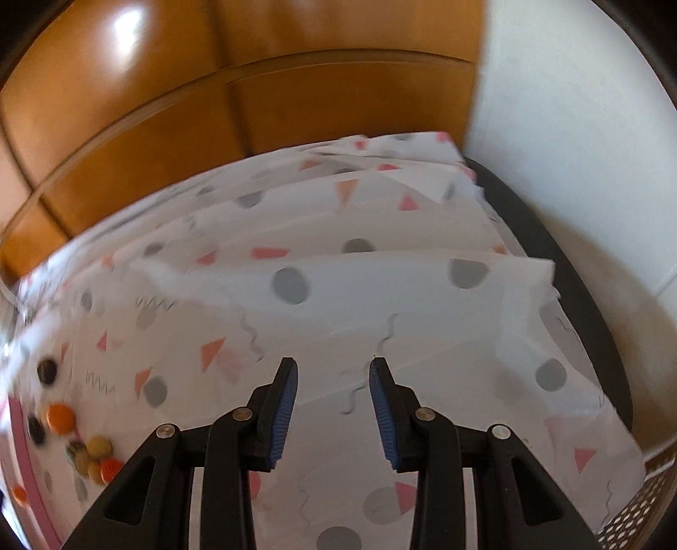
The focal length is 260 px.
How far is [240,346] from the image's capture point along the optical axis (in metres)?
0.205

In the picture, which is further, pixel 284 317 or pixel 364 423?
pixel 284 317

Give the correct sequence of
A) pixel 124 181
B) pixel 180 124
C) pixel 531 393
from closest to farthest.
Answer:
1. pixel 531 393
2. pixel 180 124
3. pixel 124 181

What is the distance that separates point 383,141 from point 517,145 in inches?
9.19

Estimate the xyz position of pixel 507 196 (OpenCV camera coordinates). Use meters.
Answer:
(0.258, -0.145, 0.299)

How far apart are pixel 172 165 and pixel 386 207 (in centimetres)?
30.6

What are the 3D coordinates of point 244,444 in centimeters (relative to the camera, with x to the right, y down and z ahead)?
(-2.6, 4.5, 6.5)

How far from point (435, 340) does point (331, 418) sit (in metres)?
0.098

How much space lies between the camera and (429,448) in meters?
0.060

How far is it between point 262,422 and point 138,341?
0.228m

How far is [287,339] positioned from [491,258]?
0.559 feet

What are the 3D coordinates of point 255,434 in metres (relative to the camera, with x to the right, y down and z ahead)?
(-0.024, 0.043, 0.070)

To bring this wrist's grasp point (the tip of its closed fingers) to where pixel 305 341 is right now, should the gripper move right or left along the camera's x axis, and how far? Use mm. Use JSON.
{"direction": "left", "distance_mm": 23}

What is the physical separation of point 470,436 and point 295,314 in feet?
0.533

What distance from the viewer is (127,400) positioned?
17.9 cm

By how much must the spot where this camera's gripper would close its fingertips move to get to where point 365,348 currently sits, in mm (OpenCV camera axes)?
(24, 4, 65)

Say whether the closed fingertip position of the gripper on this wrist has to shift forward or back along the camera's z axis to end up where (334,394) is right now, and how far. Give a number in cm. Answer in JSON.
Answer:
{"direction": "forward", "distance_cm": 5.0}

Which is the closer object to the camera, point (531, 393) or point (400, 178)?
point (531, 393)

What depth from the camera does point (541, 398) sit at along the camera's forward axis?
0.494 feet

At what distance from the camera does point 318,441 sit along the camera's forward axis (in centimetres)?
16.3

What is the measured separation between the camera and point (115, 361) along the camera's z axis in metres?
0.201

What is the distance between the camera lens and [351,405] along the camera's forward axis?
174 mm

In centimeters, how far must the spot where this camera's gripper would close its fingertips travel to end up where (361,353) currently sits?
6.7

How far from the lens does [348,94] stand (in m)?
0.281

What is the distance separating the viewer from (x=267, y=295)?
0.209 meters

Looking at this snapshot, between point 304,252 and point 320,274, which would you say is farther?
point 304,252

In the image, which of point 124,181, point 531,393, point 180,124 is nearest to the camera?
point 531,393
